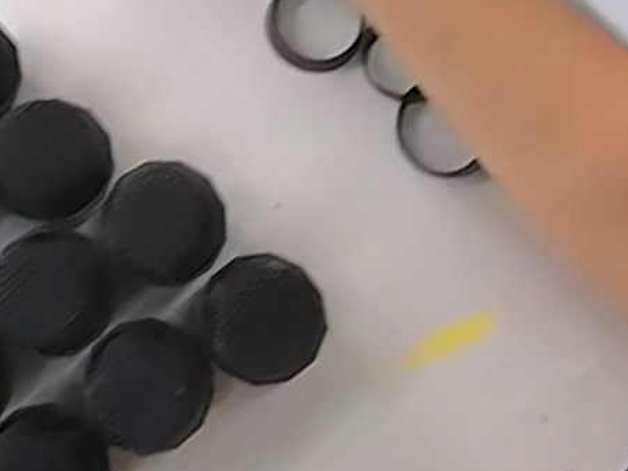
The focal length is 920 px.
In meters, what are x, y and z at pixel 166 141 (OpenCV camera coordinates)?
(-0.067, -0.042, 0.403)

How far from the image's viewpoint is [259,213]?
40.8cm

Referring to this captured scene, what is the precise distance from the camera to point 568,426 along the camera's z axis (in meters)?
0.407

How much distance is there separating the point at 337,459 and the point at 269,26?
18.8cm

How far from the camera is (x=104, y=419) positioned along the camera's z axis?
33.2cm

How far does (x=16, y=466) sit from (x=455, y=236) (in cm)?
20.1

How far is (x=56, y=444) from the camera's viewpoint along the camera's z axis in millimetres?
336

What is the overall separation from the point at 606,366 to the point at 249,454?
152mm

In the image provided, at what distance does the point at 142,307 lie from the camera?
0.370 m

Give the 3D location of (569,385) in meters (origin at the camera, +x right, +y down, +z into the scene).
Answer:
(0.104, 0.060, 0.407)

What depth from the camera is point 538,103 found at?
33.3 centimetres

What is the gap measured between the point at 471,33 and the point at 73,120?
15.5 centimetres

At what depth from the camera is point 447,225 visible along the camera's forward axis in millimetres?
408

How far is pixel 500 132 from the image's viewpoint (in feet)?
1.129

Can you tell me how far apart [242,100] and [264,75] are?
1.5 centimetres

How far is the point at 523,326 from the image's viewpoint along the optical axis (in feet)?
1.343

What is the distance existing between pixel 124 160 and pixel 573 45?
0.628 ft

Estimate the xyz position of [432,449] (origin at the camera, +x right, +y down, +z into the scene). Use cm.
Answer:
(4.8, 8.8, 41.1)
